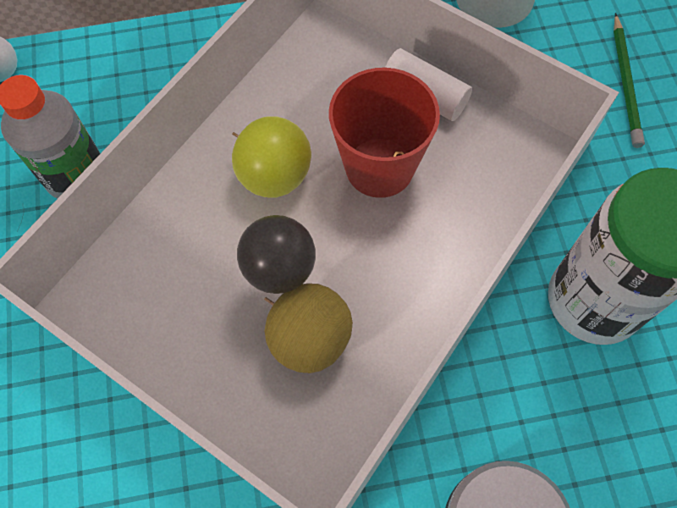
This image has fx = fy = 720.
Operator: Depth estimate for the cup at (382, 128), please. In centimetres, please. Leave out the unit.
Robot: 61.8
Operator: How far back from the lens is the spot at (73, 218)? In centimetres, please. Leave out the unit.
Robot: 55.5
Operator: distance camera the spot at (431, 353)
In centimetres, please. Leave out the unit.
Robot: 55.7
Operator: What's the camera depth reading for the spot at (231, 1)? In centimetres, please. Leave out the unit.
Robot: 116.2
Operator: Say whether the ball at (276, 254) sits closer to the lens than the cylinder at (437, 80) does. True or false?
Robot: True.
